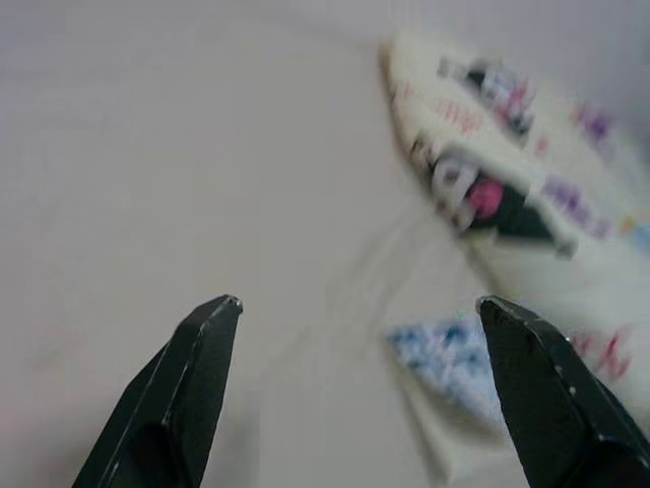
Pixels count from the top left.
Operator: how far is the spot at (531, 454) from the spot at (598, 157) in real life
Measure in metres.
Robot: 0.951 metres.
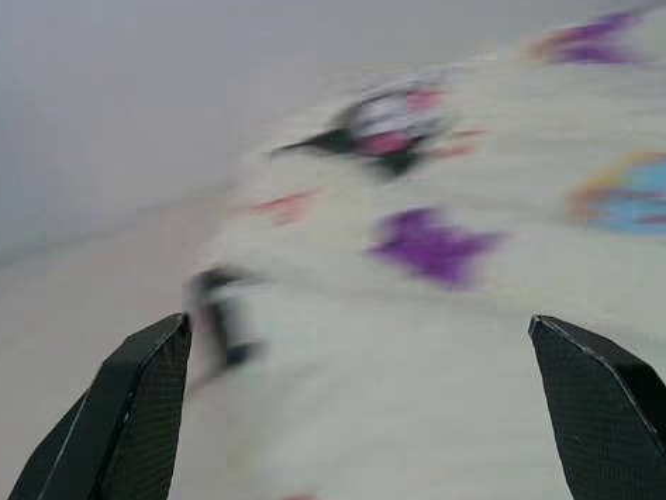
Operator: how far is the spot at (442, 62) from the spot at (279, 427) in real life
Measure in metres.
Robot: 0.659 metres.
